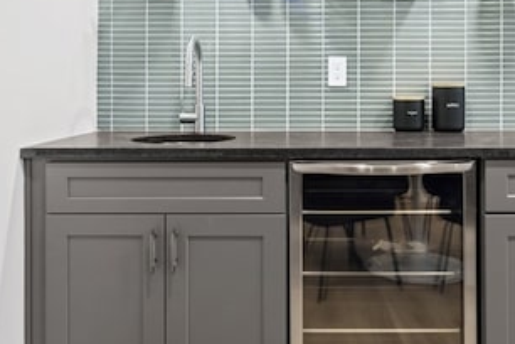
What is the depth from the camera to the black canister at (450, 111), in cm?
271.9
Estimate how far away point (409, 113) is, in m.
2.75
